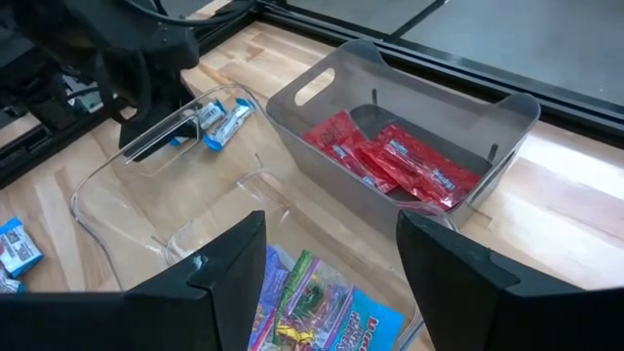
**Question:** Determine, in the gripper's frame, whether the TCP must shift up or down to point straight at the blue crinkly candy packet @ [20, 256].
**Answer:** down

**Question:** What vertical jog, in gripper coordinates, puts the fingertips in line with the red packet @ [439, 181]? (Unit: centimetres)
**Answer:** down 5.2 centimetres

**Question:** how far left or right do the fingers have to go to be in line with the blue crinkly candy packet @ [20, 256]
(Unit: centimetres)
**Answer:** left 32.8 centimetres

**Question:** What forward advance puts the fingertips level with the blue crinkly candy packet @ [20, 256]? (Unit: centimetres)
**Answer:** about 19.4 centimetres

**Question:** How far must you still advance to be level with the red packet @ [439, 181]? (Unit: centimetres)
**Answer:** about 17.0 centimetres

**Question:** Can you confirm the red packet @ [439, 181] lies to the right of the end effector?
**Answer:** yes

